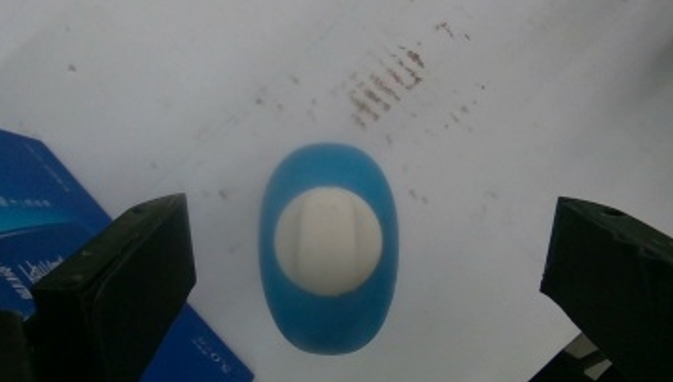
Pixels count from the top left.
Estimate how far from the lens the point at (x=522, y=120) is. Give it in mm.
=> It's 318 mm away.
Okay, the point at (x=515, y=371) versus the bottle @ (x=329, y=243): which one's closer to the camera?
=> I'd say the bottle @ (x=329, y=243).
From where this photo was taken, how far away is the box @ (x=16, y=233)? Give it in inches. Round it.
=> About 8 in.
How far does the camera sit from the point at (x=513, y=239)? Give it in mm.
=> 315 mm, roughly.
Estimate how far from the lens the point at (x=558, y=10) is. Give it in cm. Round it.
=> 32 cm or so.
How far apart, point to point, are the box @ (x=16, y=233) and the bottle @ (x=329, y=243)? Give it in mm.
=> Around 183 mm.
